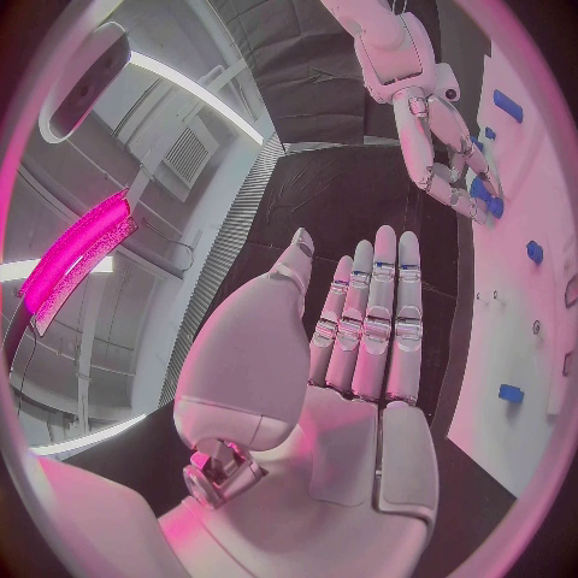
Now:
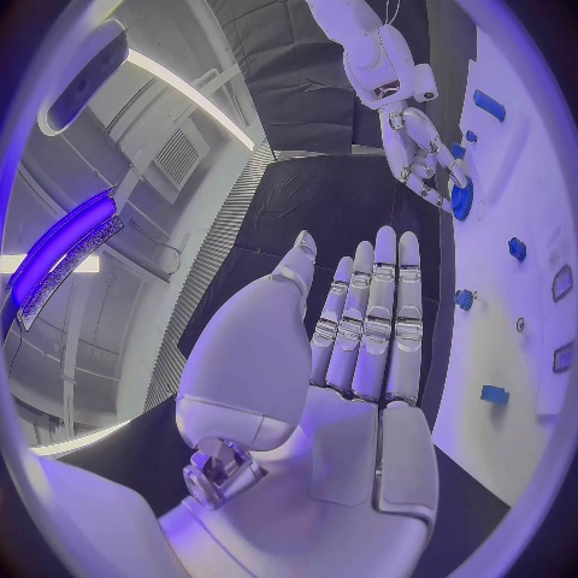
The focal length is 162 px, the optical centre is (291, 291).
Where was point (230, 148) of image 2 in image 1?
[239, 144]
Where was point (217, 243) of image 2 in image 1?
[229, 239]
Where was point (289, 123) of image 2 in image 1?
[299, 116]
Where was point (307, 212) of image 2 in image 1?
[320, 206]
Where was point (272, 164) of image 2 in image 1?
[283, 158]
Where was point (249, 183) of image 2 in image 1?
[260, 178]
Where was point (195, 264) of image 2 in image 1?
[208, 260]
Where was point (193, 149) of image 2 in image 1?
[202, 147]
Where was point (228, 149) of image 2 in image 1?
[237, 145]
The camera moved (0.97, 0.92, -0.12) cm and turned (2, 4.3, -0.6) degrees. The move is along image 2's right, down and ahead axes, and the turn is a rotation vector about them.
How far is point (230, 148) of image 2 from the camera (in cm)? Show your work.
Match in image 1: (239, 144)
Lens distortion: too large to triangulate
Depth ≈ 179.5 cm
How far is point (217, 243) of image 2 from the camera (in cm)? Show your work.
Match in image 1: (229, 239)
Lens distortion: too large to triangulate
Depth ≈ 131.7 cm
